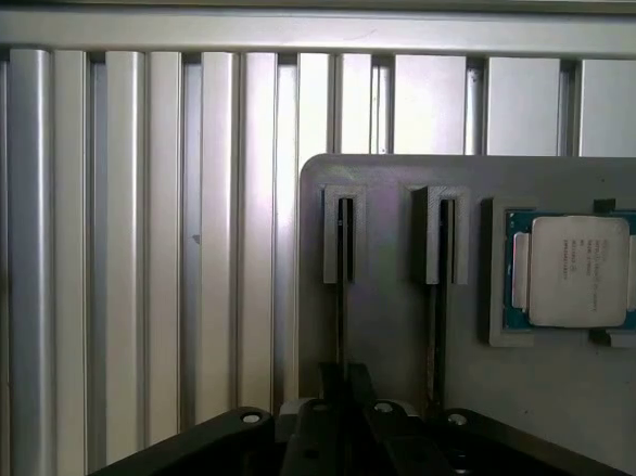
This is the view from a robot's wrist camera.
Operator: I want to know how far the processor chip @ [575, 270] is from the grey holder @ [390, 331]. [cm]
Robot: 7.3 centimeters
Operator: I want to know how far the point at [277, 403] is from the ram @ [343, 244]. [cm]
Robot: 8.1 centimeters
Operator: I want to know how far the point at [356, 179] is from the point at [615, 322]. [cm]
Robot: 11.2 centimeters
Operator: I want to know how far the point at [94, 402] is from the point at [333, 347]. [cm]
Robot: 10.6 centimeters
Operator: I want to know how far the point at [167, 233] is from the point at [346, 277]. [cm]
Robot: 8.1 centimeters
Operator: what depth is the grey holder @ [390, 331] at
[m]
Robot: 0.172 meters
